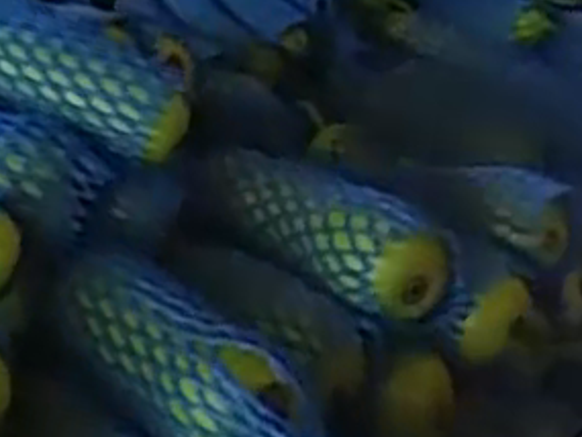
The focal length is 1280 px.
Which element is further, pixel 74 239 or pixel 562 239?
pixel 562 239

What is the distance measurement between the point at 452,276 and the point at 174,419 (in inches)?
8.18

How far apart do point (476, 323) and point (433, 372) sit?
0.055 m

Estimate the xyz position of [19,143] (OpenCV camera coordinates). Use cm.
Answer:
(-14.7, -4.0, 68.6)

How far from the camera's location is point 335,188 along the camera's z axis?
776 mm

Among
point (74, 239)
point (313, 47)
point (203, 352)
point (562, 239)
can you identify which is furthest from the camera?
point (313, 47)

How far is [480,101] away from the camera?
1.259 m

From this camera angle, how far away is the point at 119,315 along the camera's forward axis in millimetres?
674

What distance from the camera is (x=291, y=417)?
62.8 centimetres

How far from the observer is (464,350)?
2.594 feet

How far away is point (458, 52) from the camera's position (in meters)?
1.267

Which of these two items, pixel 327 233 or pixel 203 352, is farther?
pixel 327 233

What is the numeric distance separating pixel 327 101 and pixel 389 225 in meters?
0.517

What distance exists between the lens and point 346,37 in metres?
1.255

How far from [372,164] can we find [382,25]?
169 mm

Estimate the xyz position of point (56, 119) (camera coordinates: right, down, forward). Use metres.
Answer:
(-0.136, -0.057, 0.734)

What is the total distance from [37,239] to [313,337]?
0.160m

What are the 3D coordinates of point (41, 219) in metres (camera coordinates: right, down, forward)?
(-0.135, 0.001, 0.688)

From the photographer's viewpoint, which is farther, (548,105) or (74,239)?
(548,105)

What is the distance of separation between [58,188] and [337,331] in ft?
0.568

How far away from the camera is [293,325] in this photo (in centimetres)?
71.9

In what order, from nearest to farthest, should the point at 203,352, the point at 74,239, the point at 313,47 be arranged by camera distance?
1. the point at 203,352
2. the point at 74,239
3. the point at 313,47

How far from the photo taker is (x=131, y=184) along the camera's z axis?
77.4 cm
